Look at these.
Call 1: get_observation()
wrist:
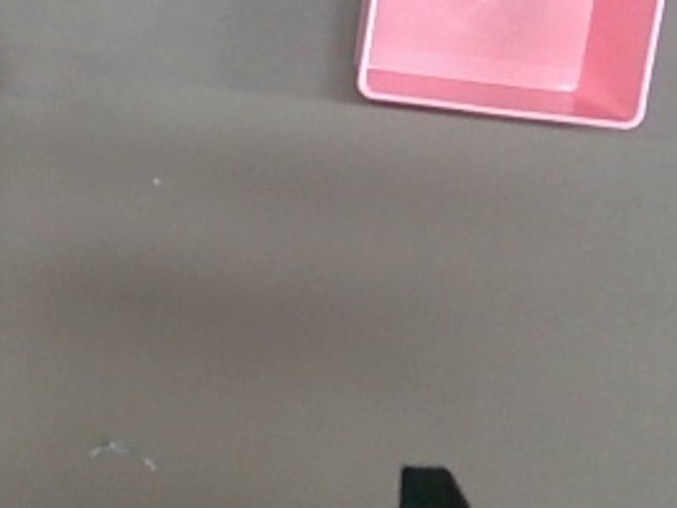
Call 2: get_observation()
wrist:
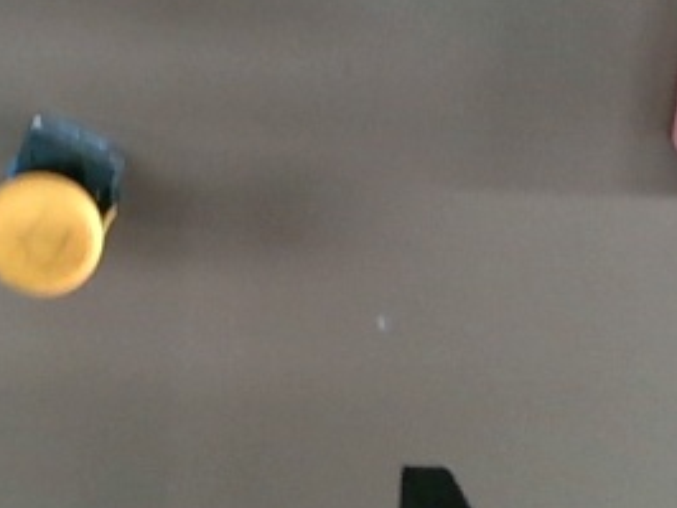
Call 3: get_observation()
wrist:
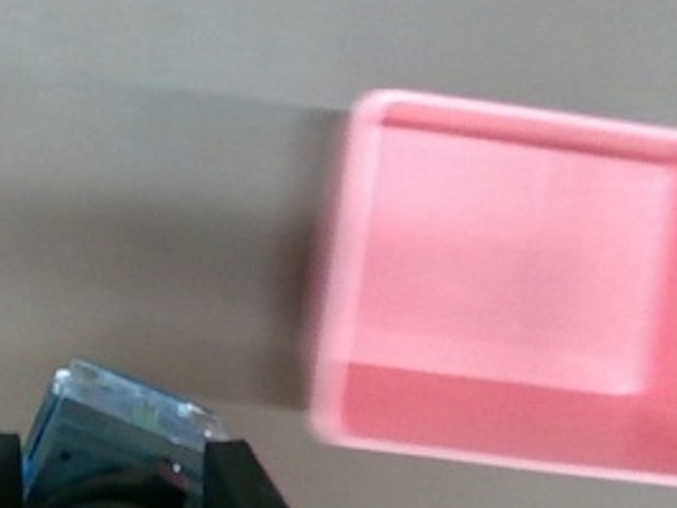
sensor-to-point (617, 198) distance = 38.8 cm.
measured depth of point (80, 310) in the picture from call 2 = 39.0 cm.
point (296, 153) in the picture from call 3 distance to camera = 36.2 cm.
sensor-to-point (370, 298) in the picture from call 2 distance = 40.6 cm.
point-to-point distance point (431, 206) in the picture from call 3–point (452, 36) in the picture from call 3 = 6.3 cm.
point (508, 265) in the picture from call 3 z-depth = 38.4 cm.
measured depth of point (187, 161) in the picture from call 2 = 37.3 cm.
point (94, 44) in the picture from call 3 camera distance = 34.2 cm.
